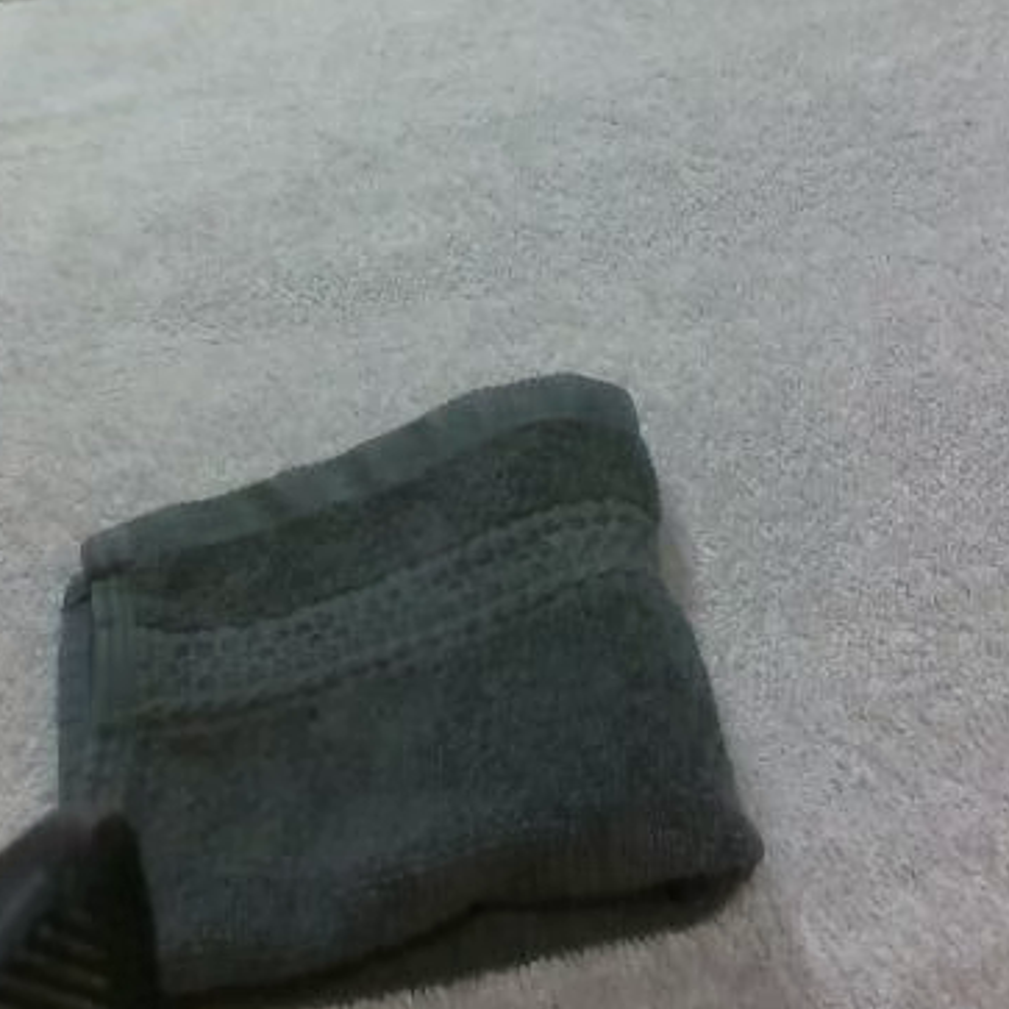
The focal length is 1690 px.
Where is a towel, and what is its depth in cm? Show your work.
Position in the image: (384, 690)
Opposite edges: (67, 802), (684, 625)
Span in pixels = sqrt((684 - 67)^2 + (802 - 625)^2) = 642 px
Physical span ≈ 13.9 cm
Depth = focal length * physical span / span in pixels = 1690 * 13.9 / 642 = 36.6 cm
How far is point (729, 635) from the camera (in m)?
0.38
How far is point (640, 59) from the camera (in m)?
0.54
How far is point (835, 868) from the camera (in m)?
0.34
